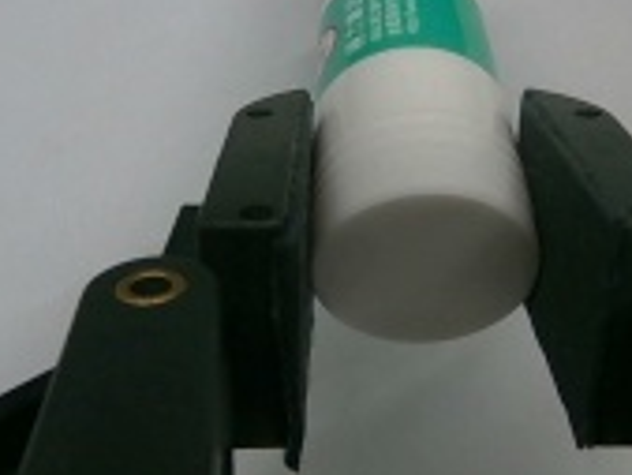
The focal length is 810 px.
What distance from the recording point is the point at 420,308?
96 millimetres

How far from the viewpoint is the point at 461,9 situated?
0.117 m

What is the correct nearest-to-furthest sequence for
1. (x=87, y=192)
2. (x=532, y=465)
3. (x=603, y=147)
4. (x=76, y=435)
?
(x=76, y=435)
(x=603, y=147)
(x=532, y=465)
(x=87, y=192)

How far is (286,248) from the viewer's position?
0.257ft

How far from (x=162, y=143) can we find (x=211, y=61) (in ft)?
0.075

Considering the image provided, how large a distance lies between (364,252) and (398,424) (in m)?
0.051

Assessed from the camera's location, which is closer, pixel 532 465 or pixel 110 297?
pixel 110 297

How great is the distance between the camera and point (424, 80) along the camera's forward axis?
100mm

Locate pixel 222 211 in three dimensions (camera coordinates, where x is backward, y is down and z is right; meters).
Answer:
(-0.080, -0.003, -0.009)

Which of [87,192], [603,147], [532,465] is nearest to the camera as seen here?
[603,147]

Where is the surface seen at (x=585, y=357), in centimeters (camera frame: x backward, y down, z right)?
(-8.2, 1.2, 2.7)

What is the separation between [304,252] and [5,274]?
82mm

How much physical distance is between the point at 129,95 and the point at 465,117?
0.302 feet

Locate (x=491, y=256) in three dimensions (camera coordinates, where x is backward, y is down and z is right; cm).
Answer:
(-9.2, 0.2, 2.0)

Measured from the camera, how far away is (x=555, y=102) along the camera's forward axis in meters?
0.099

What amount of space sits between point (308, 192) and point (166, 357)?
1.31 inches

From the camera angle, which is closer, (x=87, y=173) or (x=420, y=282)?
(x=420, y=282)

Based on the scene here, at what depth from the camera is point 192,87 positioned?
16.8cm

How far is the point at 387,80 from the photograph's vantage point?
0.330 feet

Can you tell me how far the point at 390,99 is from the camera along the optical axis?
0.323 ft

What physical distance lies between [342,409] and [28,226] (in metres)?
0.067

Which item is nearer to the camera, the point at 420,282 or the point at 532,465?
the point at 420,282

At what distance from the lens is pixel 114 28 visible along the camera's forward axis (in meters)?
0.176
